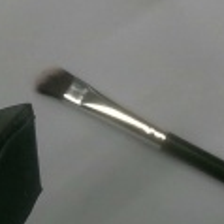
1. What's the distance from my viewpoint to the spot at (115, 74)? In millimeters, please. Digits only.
159
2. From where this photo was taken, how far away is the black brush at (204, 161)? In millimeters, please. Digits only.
147
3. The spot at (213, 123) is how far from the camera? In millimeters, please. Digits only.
153
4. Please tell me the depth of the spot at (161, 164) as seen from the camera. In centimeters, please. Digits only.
15
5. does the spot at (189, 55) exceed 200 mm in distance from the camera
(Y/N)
N
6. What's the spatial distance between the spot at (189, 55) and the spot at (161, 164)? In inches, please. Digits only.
2
